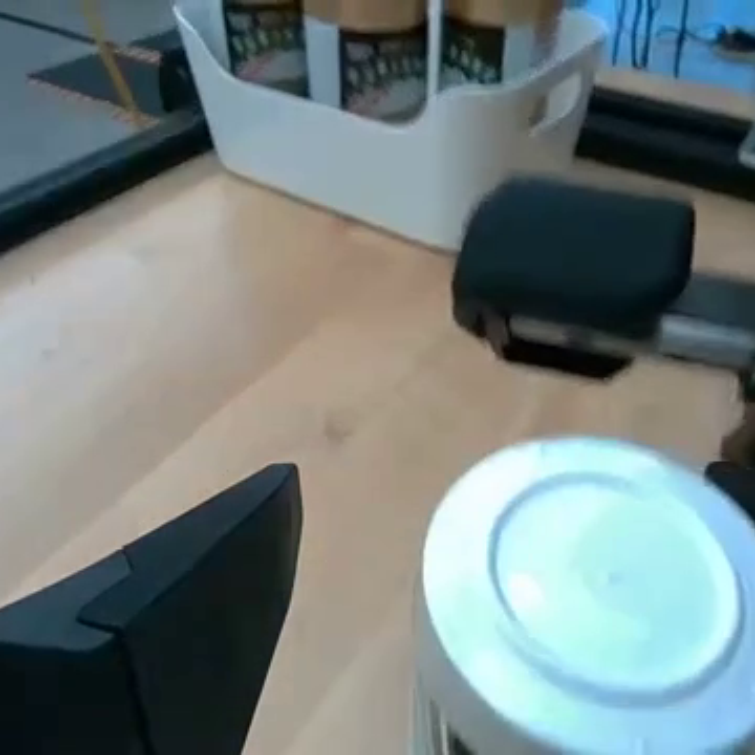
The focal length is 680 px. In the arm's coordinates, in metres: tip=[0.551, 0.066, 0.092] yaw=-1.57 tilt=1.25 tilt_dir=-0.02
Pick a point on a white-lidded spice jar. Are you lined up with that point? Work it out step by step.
White-lidded spice jar: at (370, 70)
Spot straight below the gripper: (452, 748)
Error right in the image ≈ -0.040 m
Error up in the image ≈ 0.255 m
Image right, in the arm's axes = (cos(yaw), sin(yaw)) = (cos(-1.57), sin(-1.57)) = (0.001, -1.000)
Image up, in the arm's axes = (-sin(yaw), cos(yaw)) = (1.000, 0.001)
Move = error right × image right + error up × image up = -0.040 × (0.001, -1.000) + 0.255 × (1.000, 0.001) = (0.255, 0.040) m
Goal = tip + move = (0.551, 0.066) + (0.255, 0.040) = (0.806, 0.106) m
Distance to move = √(0.255² + 0.040²) = 0.258 m
Lined up (within 0.02 m)? 0.258 ≥ 0.02, so no
